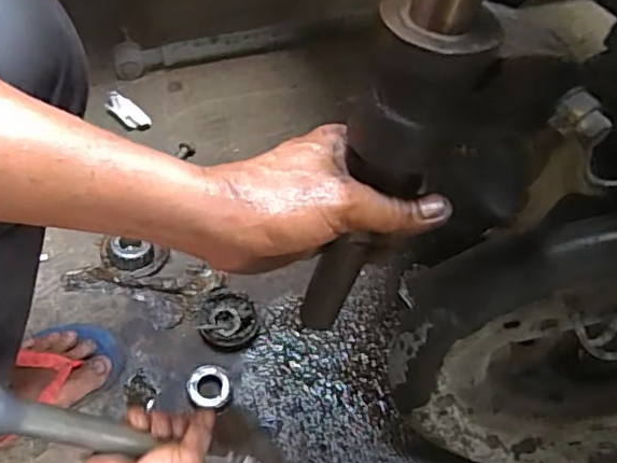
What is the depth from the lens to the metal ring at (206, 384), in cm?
69.3
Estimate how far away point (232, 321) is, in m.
0.71
